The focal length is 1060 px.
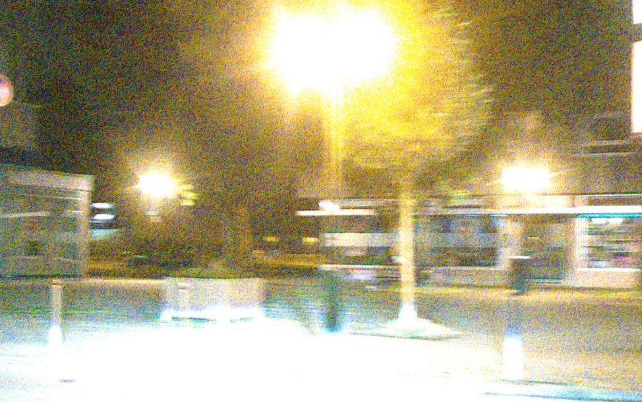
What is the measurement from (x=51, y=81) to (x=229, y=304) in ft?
176

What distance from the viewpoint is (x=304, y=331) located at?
16.5 m

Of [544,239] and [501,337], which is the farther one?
[544,239]

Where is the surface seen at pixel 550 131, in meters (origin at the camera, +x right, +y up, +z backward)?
(6.79, 1.94, -32.18)

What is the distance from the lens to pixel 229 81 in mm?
38068

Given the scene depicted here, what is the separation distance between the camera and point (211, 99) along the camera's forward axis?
3585 cm

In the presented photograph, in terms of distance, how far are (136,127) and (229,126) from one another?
3370mm

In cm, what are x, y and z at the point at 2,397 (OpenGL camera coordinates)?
(-302, -177, -989)

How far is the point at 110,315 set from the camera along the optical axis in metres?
19.0

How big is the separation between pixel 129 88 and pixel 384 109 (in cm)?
1934

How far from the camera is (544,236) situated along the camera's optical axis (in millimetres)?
39880

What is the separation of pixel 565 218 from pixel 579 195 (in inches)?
189

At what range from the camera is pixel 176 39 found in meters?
39.6

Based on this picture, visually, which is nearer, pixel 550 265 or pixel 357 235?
pixel 550 265

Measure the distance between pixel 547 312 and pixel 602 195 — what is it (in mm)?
16512

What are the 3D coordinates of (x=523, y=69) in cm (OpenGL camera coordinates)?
(719, 443, -3863)

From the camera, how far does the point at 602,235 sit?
38.2 metres

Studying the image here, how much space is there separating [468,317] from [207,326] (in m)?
5.83

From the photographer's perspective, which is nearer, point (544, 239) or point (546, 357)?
point (546, 357)

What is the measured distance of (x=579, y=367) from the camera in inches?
487

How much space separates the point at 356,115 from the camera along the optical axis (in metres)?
16.9

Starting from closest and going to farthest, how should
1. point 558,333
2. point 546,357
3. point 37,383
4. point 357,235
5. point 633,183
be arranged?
point 37,383, point 546,357, point 558,333, point 633,183, point 357,235

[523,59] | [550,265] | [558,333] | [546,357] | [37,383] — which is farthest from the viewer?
[550,265]
